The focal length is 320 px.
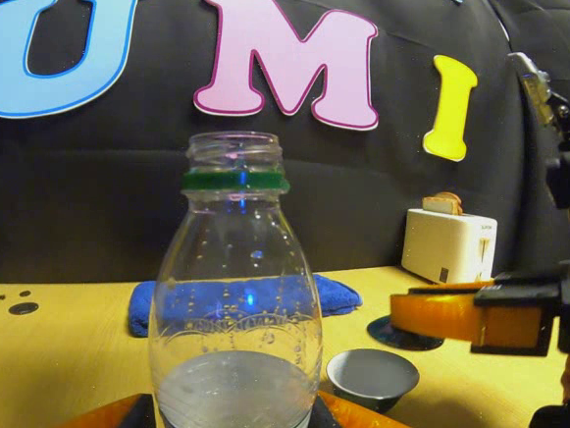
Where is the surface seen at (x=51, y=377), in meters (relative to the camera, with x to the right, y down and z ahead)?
(-0.219, 0.175, 0.200)

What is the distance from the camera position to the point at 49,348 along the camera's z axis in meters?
0.244

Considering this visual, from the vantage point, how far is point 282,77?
1.630ft

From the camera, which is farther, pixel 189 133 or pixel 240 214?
pixel 189 133

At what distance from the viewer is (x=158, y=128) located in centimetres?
44.0

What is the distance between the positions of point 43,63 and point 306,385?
56.1 cm

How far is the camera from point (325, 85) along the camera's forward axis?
21.04 inches

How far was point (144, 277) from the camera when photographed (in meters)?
0.483

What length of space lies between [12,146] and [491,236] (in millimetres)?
915

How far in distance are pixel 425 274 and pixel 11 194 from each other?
0.826m

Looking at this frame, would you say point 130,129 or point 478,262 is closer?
point 130,129

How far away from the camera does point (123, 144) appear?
0.422 m

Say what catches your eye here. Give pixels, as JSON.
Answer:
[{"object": "uncapped clear plastic bottle", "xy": [234, 328]}, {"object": "open grey teacup", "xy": [372, 377]}]

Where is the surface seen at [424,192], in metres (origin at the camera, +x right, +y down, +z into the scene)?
(0.335, -0.065, 0.702)

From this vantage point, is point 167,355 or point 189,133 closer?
point 167,355

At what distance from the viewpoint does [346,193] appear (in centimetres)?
61.7

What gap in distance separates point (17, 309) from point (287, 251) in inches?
18.22

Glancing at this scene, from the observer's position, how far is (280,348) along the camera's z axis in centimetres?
9.1
